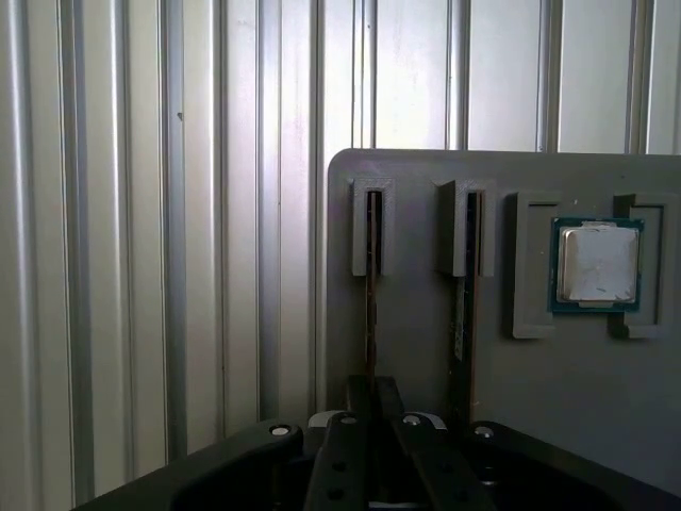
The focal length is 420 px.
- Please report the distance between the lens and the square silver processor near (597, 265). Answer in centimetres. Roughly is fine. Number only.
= 16
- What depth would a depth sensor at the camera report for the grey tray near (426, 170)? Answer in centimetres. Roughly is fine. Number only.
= 17
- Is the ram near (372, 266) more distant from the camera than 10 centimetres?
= Yes
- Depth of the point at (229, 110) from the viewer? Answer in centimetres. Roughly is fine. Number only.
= 17
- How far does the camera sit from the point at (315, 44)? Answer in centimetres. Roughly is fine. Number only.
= 17
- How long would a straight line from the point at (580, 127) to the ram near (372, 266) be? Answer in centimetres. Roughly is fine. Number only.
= 11
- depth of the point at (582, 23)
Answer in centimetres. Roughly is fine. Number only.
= 18
